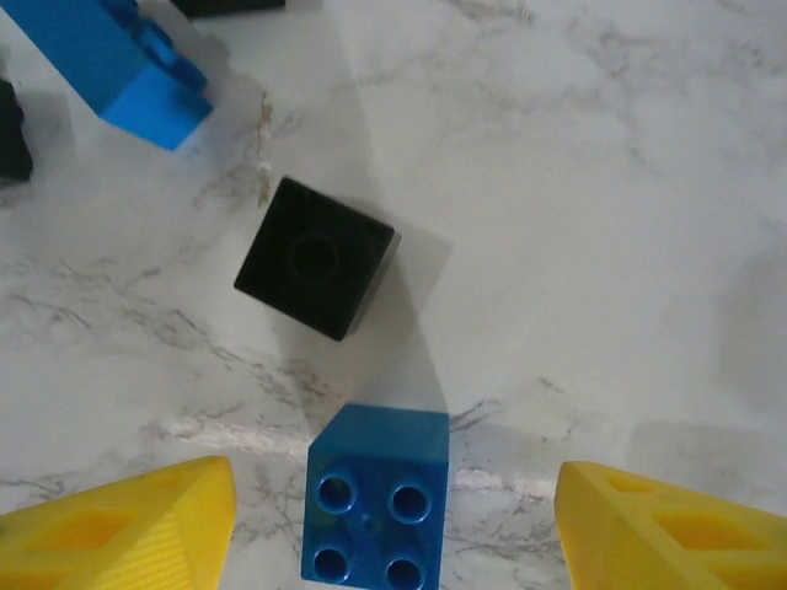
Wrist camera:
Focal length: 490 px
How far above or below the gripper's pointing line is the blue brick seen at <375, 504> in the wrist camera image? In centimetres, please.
down 1.2 centimeters
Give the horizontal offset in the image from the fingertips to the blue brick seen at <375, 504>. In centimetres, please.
left 0.4 centimeters
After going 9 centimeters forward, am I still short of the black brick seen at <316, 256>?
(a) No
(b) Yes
(a)
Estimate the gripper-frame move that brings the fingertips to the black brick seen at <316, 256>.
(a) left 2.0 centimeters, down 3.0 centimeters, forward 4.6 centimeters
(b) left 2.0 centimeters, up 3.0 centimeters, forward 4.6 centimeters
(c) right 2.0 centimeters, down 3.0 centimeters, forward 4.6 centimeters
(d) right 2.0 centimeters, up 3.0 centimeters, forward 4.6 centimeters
(b)
